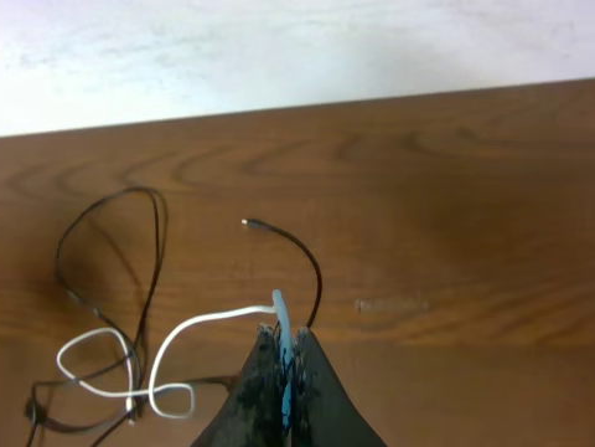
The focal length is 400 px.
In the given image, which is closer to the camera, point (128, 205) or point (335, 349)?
point (335, 349)

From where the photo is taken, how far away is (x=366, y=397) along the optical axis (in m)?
0.431

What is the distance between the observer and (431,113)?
57.5 cm

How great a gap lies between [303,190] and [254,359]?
47.4cm

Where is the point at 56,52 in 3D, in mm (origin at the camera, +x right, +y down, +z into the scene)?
(-327, -231, 524)

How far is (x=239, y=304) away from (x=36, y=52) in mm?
438

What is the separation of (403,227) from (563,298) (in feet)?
0.604

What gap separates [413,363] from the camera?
44.0 cm

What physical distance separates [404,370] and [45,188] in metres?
0.590

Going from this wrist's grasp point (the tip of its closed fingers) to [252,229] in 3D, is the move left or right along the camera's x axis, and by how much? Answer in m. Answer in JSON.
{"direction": "left", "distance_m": 0.056}

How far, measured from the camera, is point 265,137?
60.0 cm

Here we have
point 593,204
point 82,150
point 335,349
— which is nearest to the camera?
point 335,349

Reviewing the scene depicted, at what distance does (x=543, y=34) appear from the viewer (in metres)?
0.497

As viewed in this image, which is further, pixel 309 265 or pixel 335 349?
pixel 309 265

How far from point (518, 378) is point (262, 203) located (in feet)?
1.171

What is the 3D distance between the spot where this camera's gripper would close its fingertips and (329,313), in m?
0.389

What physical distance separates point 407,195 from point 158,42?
37.8 centimetres

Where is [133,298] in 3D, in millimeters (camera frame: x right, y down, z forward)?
(-216, 99, 518)

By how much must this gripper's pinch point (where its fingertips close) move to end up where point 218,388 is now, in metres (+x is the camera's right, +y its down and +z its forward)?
(-0.085, 0.153, 0.360)

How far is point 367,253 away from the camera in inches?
19.69

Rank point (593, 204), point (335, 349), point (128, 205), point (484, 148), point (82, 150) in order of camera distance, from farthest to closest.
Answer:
point (82, 150) → point (128, 205) → point (484, 148) → point (593, 204) → point (335, 349)

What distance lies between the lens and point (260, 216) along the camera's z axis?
54.4 centimetres

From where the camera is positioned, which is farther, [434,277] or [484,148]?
[484,148]

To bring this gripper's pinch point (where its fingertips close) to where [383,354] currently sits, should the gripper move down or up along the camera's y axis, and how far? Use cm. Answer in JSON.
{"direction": "down", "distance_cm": 11.0}

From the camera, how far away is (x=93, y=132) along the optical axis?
65.6cm

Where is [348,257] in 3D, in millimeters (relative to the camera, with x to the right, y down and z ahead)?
(63, 42, 501)

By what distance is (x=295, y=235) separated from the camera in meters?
0.525
